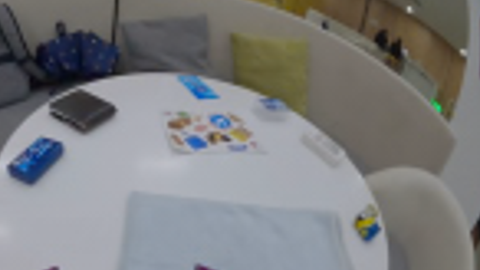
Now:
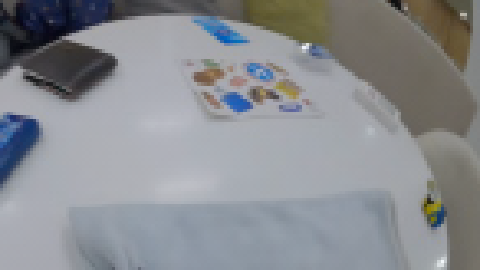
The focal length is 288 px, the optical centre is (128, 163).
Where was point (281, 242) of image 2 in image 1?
[206, 224]
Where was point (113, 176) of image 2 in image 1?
[107, 181]
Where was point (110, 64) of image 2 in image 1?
[111, 111]
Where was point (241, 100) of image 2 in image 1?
[199, 141]
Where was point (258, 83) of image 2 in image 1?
[216, 130]
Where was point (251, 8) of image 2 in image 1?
[238, 63]
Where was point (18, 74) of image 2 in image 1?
[46, 111]
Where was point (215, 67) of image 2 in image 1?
[186, 117]
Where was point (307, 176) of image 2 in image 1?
[238, 192]
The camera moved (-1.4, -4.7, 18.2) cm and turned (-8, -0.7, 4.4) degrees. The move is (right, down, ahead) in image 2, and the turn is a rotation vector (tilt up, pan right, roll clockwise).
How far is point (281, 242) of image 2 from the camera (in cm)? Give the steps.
In image 1: (206, 224)
Lens distortion: too large to triangulate
Depth ~ 22.3 cm
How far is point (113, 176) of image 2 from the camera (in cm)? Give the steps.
In image 1: (107, 181)
Lens distortion: small
With the camera's turn undone = (107, 181) rotated by (8, 0.7, -4.4) degrees = (110, 142)
Disparity in y = 142 - 176 = -34 px
Pixels from centre = 142 - 163 = -21 px
Depth = (focal length * move down - pixels from centre * move ahead) / disparity = (288 * (-4.7) - (-21) * 18.2) / (-34) = (-1353.6 - (-382.2)) / (-34) = -971.4 / (-34) = 28.6 cm
